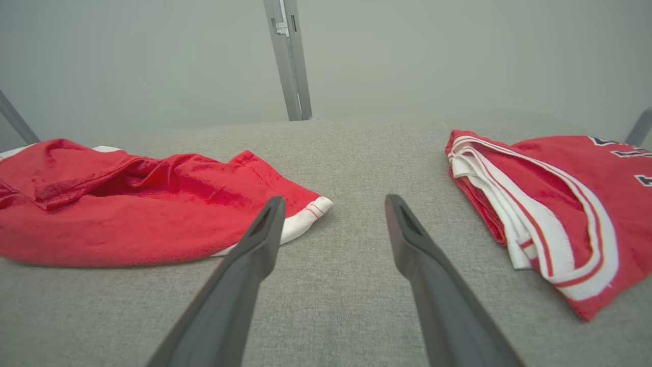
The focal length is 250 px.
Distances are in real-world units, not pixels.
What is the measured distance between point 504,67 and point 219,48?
726 millimetres

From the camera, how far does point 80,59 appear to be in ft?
2.205

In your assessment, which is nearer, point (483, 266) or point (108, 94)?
point (483, 266)

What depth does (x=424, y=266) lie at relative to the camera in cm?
7.4

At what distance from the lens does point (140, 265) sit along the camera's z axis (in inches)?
8.15

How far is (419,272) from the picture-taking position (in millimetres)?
74

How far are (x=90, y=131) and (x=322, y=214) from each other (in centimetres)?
103.3

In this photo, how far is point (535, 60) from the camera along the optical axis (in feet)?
1.964

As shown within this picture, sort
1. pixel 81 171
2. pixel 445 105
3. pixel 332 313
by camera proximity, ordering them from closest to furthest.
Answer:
1. pixel 332 313
2. pixel 81 171
3. pixel 445 105

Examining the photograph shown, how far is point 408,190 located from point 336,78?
0.528 meters

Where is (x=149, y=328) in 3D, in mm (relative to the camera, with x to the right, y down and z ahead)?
(-123, 100, 169)

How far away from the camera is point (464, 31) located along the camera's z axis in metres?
0.585

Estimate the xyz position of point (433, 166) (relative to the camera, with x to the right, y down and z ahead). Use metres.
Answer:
(0.116, -0.018, 0.275)

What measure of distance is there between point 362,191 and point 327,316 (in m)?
0.123

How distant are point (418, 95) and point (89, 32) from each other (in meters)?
0.895

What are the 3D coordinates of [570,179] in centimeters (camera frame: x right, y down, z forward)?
(20.2, -0.3, 20.3)

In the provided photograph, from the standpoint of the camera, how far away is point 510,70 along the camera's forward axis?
2.032 ft

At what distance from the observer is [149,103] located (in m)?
0.748

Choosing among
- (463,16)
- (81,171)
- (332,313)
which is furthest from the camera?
(463,16)

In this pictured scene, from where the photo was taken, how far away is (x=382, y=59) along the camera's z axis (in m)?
0.642

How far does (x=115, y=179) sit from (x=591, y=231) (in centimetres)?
41.8

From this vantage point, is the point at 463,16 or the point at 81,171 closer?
the point at 81,171

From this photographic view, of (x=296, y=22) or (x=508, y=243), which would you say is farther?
(x=296, y=22)
